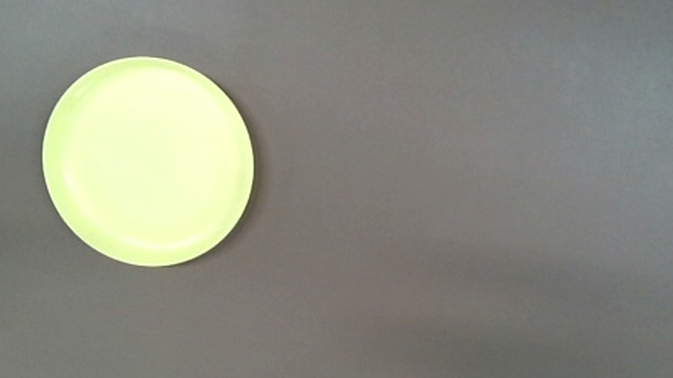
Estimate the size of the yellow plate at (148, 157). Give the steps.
Actual size ≈ 18.4 cm
Opposite edges: (43, 161), (252, 161)
Size in the image = 252 − 43 = 209 px
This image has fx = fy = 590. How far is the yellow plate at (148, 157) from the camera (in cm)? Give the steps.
Distance from the camera = focal length × actual size / size in the image = 590 × 18.4 / 209 = 51.9 cm
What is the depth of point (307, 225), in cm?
53.4
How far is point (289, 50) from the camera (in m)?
0.51
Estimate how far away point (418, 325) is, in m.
0.55
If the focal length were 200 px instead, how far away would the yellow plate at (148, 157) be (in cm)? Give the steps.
Distance from the camera = focal length × actual size / size in the image = 200 × 18.4 / 209 = 17.6 cm
